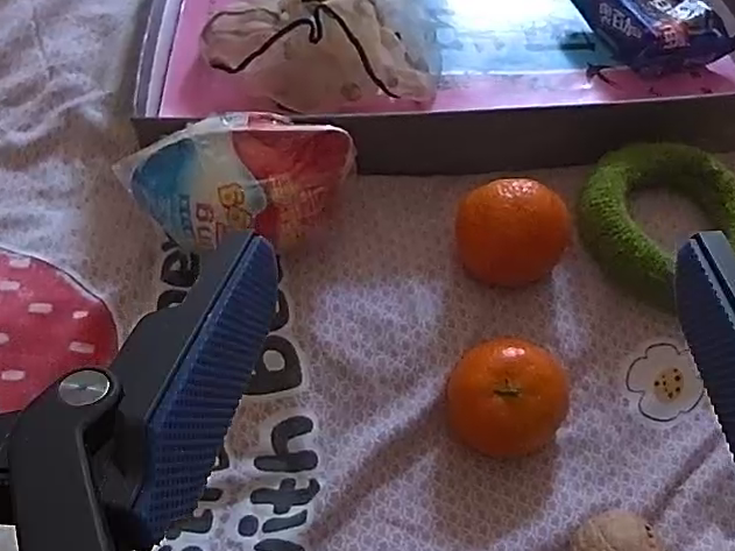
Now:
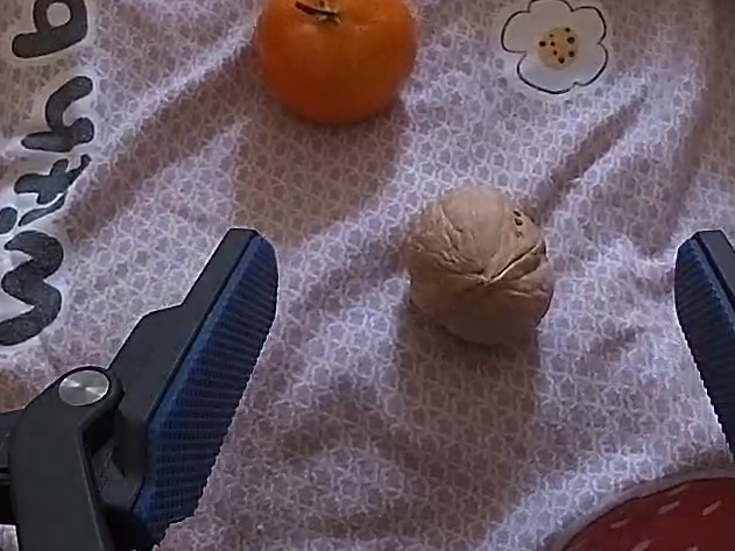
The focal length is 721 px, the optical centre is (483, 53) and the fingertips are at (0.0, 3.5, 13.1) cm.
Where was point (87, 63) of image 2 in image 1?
[306, 405]
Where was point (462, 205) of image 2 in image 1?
[614, 530]
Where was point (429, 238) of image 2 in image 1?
out of view
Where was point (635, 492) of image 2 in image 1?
out of view
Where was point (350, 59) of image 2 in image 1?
[526, 420]
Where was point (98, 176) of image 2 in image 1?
[331, 500]
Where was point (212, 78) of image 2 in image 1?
[412, 424]
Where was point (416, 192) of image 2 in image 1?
[569, 506]
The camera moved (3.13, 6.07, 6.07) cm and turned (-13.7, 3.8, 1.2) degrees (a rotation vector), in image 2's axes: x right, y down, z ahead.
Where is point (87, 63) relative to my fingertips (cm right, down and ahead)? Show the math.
Same point in image 1: (306, 405)
Lens distortion: too large to triangulate
Depth by eye: about 16.5 cm
Right of the camera: about -10.1 cm
Down from the camera: about 0.2 cm
From the fingertips = (right, down, depth) - fingertips = (-10.1, 0.2, 16.5) - (0.0, 3.5, 13.1) = (-10.1, -3.3, 3.4) cm
Would closing now pinch that exact spot? no
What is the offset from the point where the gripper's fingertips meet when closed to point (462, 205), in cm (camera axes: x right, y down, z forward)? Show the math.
Same point in image 1: (614, 530)
Lens distortion: too large to triangulate
Depth by eye: about 13.8 cm
Right of the camera = (x - centre x) * depth / focal length = (462 - 483) * 13.8 / 721 = -0.4 cm
Down from the camera = (y - centre y) * depth / focal length = (205 - 53) * 13.8 / 721 = 2.9 cm
From the fingertips = (right, down, depth) - fingertips = (-0.4, 2.9, 13.8) - (0.0, 3.5, 13.1) = (-0.4, -0.6, 0.7) cm
Would closing now pinch that exact spot? maybe
